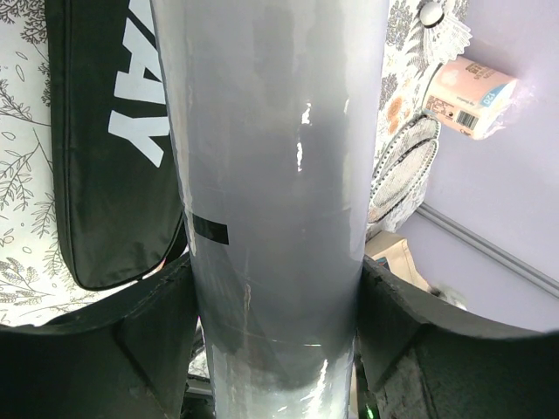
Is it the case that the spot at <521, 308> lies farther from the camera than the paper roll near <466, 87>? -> Yes.
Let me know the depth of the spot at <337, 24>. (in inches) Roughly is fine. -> 3 in.
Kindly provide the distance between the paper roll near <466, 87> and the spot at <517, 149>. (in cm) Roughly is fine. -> 21 cm.
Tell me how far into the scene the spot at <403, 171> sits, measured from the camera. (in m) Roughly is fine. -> 0.73 m.
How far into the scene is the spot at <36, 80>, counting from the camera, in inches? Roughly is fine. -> 8 in.
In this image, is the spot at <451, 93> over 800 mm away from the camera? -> No.
